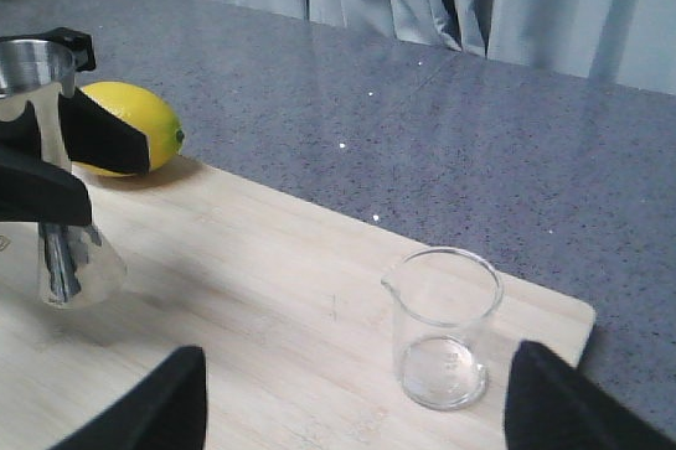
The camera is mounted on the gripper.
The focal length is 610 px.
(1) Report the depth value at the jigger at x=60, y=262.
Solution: approx. 285 millimeters
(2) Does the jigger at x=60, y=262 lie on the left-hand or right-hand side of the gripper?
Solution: left
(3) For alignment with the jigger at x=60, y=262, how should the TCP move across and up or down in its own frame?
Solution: 141 millimeters to the left, 47 millimeters down
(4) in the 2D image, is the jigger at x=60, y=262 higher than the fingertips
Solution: yes
